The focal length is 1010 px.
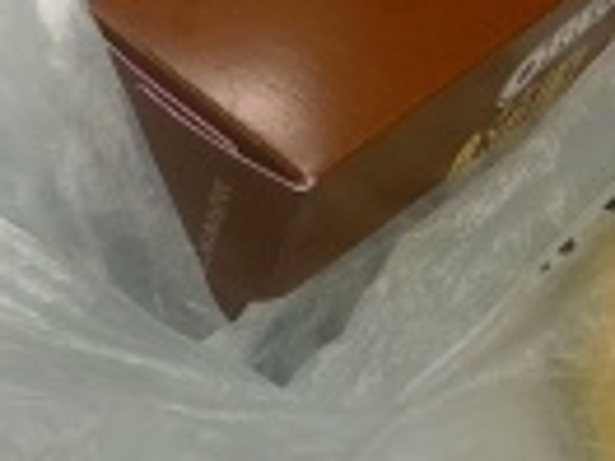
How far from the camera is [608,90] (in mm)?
193

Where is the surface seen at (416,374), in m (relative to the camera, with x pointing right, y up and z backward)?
(0.014, -0.020, -0.143)

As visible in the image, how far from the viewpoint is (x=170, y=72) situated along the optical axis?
5.77 inches

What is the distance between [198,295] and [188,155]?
23mm

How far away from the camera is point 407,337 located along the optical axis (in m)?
0.146

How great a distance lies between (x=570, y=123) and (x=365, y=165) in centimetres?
5.3

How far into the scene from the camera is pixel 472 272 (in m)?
0.156

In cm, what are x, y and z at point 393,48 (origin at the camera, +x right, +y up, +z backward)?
(1.3, 2.9, -15.9)

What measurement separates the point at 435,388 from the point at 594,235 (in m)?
0.045

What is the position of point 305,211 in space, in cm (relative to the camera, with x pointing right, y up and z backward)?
(-0.1, 0.3, -14.3)

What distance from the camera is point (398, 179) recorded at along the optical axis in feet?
0.526

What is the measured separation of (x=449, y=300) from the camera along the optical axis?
5.99 inches

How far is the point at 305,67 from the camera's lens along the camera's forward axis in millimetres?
152

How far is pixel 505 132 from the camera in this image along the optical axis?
0.186 meters

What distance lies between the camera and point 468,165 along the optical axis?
0.181 m
